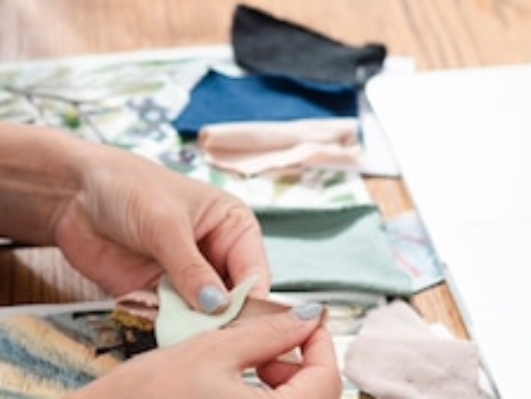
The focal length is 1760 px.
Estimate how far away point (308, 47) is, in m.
1.22
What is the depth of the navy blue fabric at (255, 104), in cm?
118.3
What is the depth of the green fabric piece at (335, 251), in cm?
105.2
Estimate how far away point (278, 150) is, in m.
1.14
